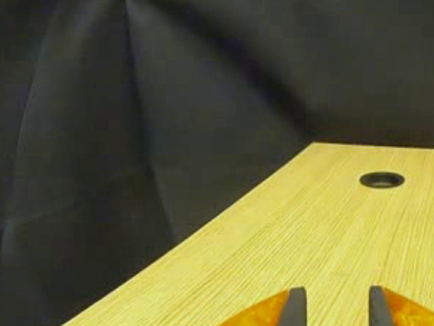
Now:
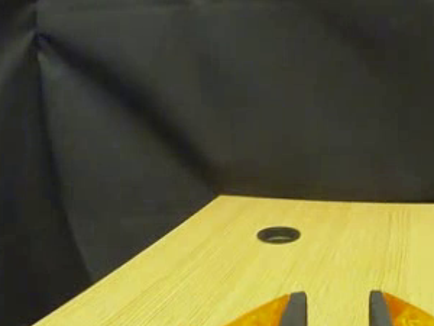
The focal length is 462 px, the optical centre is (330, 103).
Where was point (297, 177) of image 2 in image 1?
[396, 122]
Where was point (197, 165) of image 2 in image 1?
[293, 112]
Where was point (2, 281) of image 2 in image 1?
[83, 235]
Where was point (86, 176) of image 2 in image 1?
[175, 125]
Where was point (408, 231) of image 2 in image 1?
out of view
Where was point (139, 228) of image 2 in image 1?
[229, 179]
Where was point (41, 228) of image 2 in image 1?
[127, 179]
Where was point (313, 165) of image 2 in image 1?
[414, 113]
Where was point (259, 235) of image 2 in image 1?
[362, 180]
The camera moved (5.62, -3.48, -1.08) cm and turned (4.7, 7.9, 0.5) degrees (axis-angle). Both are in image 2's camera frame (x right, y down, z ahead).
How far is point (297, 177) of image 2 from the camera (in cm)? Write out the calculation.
Same point in image 1: (396, 122)
Lens distortion: too large to triangulate
Depth by eye ≈ 69.4 cm
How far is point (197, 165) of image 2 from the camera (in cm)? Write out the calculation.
Same point in image 1: (293, 112)
Lens distortion: too large to triangulate
Depth by eye ≈ 70.3 cm
